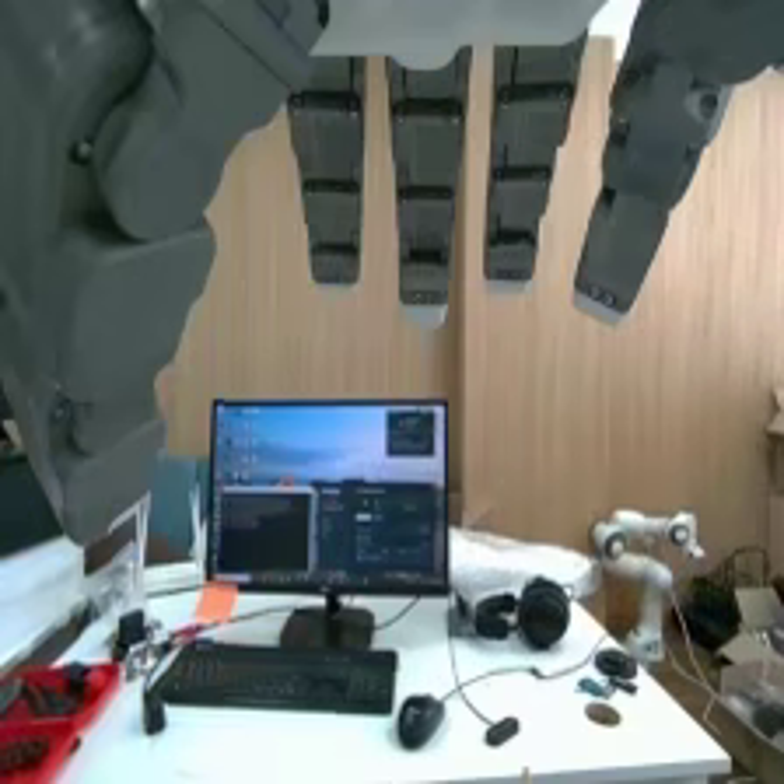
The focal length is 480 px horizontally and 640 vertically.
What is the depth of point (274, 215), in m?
2.742
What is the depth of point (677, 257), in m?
2.854
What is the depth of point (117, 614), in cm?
108.1
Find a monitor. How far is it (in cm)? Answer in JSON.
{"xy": [334, 498], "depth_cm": 106.9}
